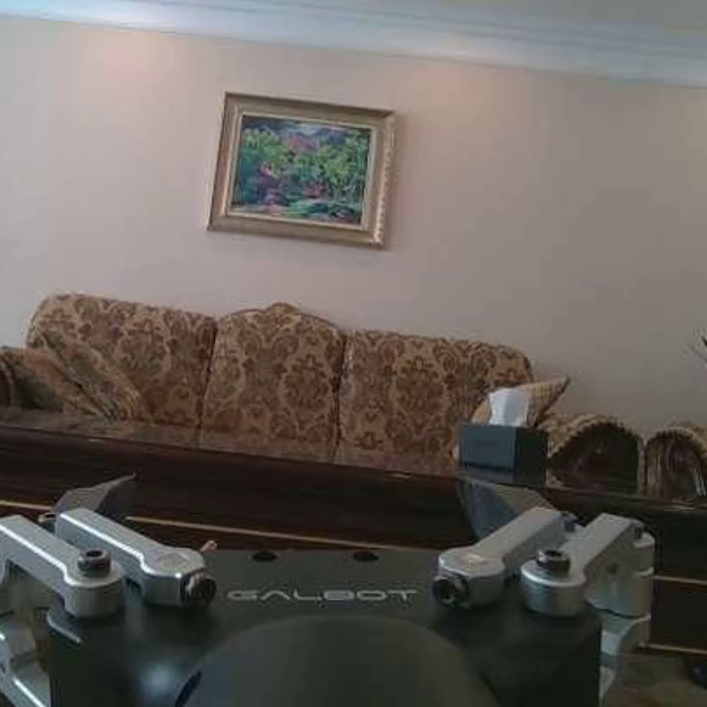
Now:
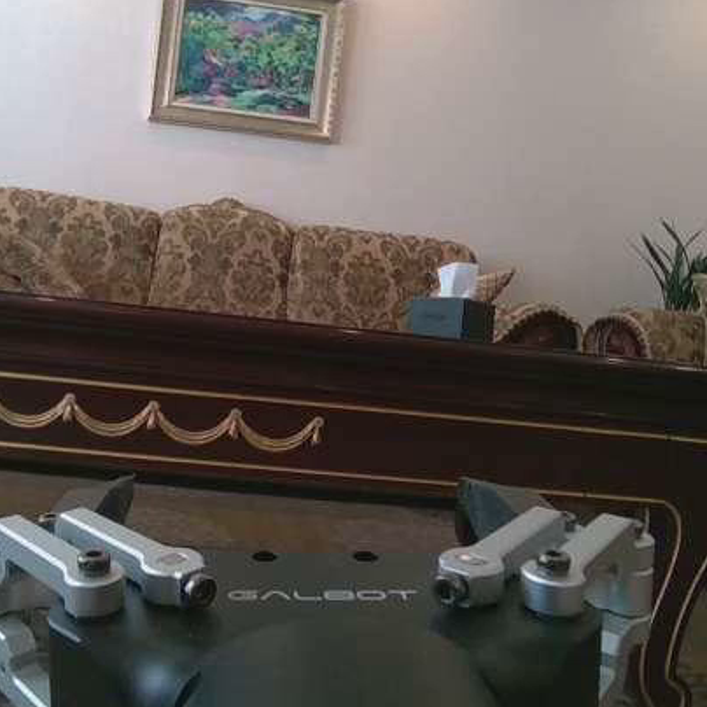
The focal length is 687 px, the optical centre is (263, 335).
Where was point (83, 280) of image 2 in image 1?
[141, 385]
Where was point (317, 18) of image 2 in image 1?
[367, 132]
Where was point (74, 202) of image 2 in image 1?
[134, 308]
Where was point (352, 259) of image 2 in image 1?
[405, 364]
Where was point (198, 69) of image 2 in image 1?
[254, 181]
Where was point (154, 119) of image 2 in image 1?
[212, 228]
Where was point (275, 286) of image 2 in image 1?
[328, 390]
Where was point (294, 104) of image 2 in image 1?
[346, 212]
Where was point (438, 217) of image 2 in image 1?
[490, 320]
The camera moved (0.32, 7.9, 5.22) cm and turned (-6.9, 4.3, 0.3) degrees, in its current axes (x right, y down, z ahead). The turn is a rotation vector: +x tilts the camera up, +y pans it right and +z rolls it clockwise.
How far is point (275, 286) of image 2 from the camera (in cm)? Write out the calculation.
In image 1: (328, 390)
Lens distortion: small
Corrected for the turn = (328, 390) rotated by (6.9, -4.3, -0.3) degrees = (276, 307)
Parallax in y = 307 − 286 = 21 px
Pixels from centre = 307 − 335 = -28 px
Depth = (focal length × move down − pixels from centre × move ahead) / parallax = (687 × 7.9 − (-28) × 5.22) / 21 = (5427.3 − (-146.16)) / 21 = 5573.46 / 21 = 265.4 cm
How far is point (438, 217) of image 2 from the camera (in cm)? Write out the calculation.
In image 1: (490, 320)
Lens distortion: small
Corrected for the turn = (490, 320) rotated by (6.9, -4.3, -0.3) degrees = (436, 237)
Parallax in y = 237 − 217 = 20 px
Pixels from centre = 237 − 335 = -98 px
Depth = (focal length × move down − pixels from centre × move ahead) / parallax = (687 × 7.9 − (-98) × 5.22) / 20 = (5427.3 − (-511.56)) / 20 = 5938.86 / 20 = 296.9 cm
